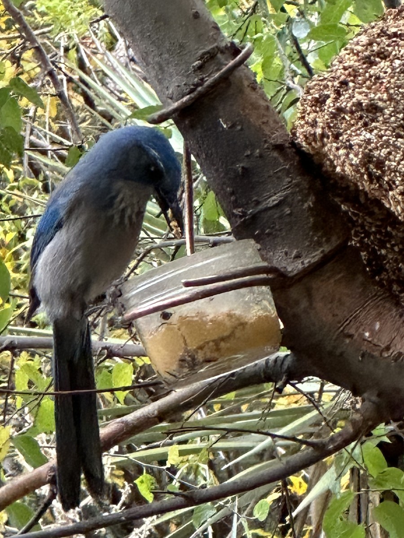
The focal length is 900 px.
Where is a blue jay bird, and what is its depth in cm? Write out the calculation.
Pixel: (86, 274)
Endpoints: (62, 505), (118, 128)
Apparent size = √((118 - 62)² + (505 - 128)²) = 381 px
True size ≈ 25.5 cm
Distance = focal length × true size / apparent size = 900 × 25.5 / 381 = 60.2 cm
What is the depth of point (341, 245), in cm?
41.1
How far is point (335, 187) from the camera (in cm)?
41.0
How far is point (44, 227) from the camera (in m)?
0.64
